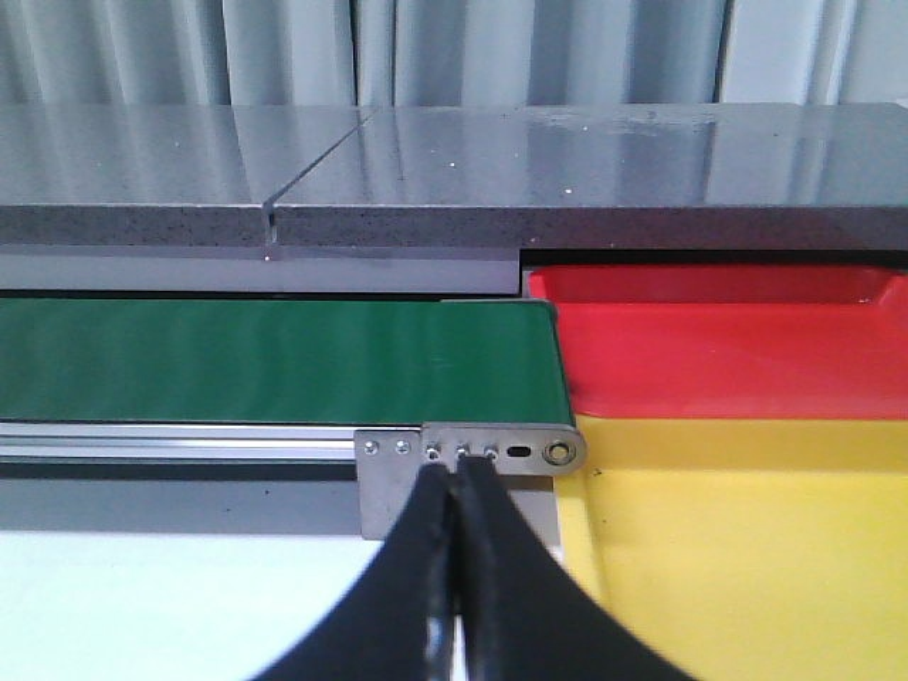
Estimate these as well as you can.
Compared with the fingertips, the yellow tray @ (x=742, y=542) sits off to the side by 14.5 cm to the right.
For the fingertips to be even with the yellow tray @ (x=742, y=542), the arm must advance 20.1 cm.
